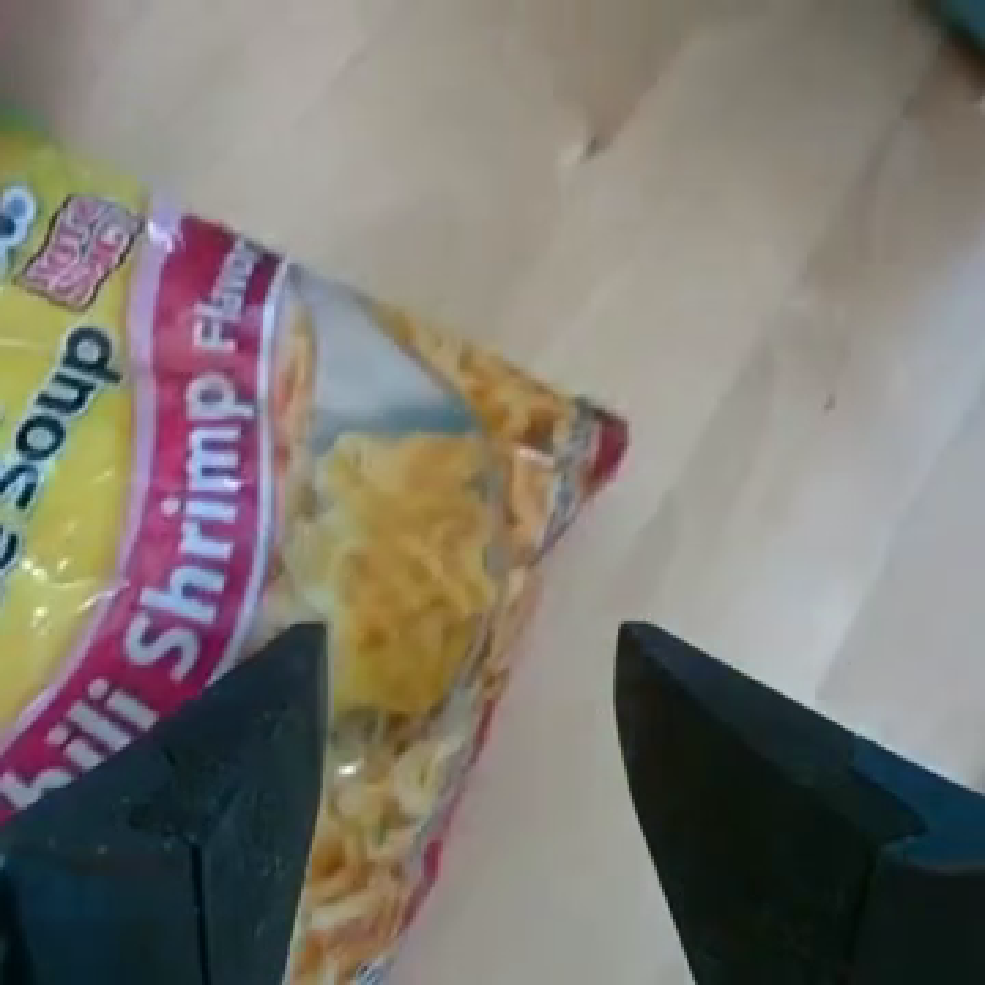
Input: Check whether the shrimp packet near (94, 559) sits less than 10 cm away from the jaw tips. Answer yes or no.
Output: Yes.
